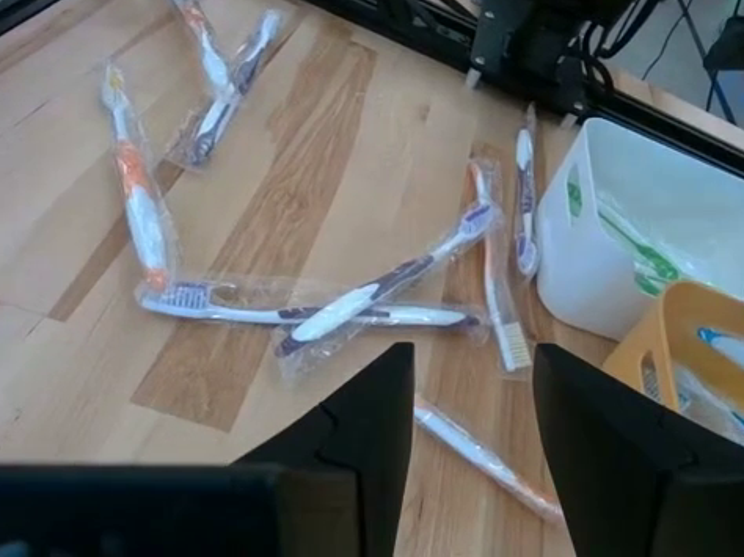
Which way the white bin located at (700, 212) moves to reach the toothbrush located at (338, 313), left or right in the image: left.
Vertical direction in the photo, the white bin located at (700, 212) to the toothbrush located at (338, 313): down.
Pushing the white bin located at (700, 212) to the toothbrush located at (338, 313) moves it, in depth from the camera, closer
